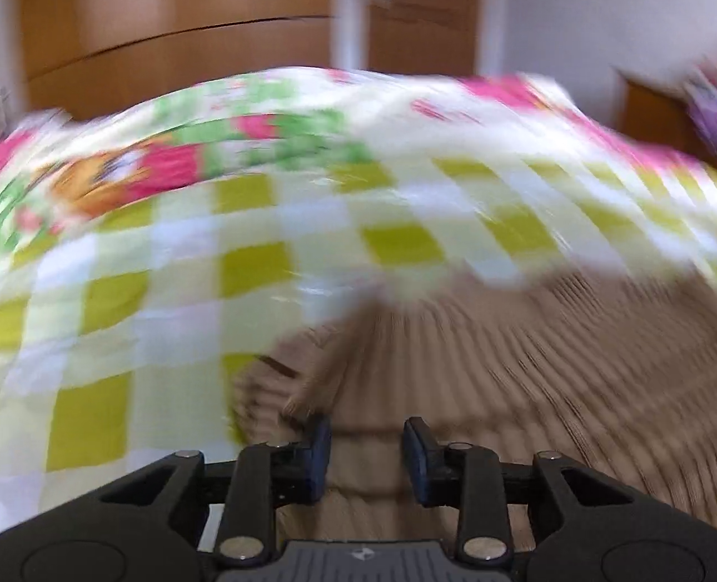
The surface at (215, 21) and the sweater at (498, 366): which one is nearer to the camera?
Answer: sweater at (498, 366)
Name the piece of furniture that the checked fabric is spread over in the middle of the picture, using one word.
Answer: Bed
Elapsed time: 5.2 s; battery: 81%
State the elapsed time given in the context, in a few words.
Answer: 5.2 s
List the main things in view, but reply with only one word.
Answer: Bedding
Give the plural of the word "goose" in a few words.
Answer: The plural is geese
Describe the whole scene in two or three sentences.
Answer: A brown ribbed knit garment lies on bedding with a yellow-green and white checked pattern, and a colourful printed fabric is behind it. A black two-jawed gripper reaches in from the bottom of the picture. Brown wooden panels and a pale wall are in the blurry background.
